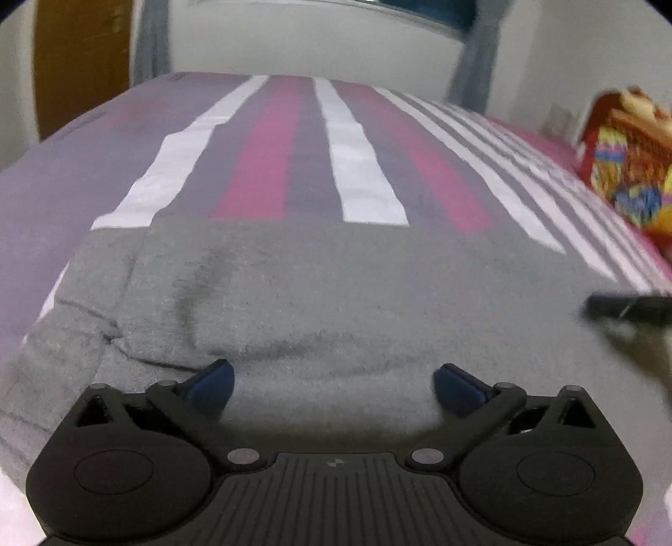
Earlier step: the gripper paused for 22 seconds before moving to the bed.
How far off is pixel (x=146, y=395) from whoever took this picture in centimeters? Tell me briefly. Around 7.9cm.
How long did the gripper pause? The gripper paused for 22 seconds.
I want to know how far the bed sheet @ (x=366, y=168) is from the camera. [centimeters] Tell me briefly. That's 30.6cm.
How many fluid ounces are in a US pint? There are 16 US fluid ounces in a US pint.
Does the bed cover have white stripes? Yes, the bed cover has white stripes.
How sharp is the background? Somewhat soft and blurry.
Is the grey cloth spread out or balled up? The grey cloth is spread out, with some wrinkles.
